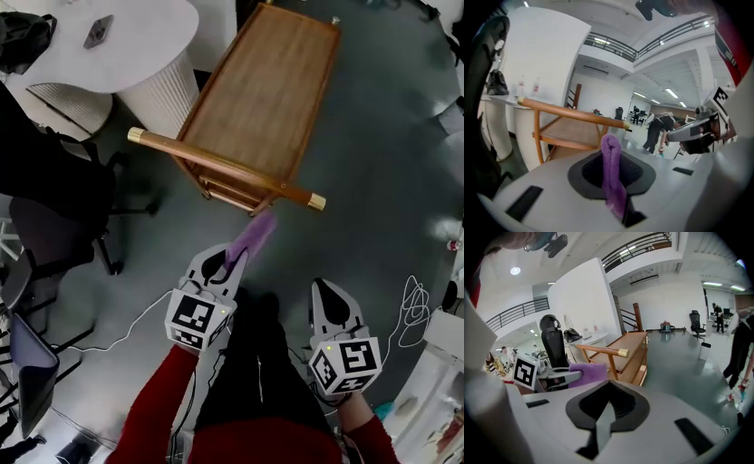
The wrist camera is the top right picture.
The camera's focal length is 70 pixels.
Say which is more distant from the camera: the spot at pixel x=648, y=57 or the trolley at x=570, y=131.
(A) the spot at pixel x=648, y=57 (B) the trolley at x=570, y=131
(A) the spot at pixel x=648, y=57
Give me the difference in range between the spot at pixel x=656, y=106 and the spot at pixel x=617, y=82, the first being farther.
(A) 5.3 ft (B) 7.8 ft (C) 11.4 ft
(A) 5.3 ft
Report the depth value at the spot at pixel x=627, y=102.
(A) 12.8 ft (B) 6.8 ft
(A) 12.8 ft
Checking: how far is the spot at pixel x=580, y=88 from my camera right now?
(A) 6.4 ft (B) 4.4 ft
(A) 6.4 ft
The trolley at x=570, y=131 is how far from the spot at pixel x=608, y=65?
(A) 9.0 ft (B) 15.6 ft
(A) 9.0 ft
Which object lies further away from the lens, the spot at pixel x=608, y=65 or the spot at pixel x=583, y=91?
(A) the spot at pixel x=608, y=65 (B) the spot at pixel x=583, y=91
(B) the spot at pixel x=583, y=91
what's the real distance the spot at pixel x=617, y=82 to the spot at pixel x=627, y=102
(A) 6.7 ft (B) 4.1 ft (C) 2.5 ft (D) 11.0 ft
(B) 4.1 ft
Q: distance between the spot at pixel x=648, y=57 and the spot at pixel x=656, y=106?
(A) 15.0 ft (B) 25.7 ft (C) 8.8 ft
(A) 15.0 ft
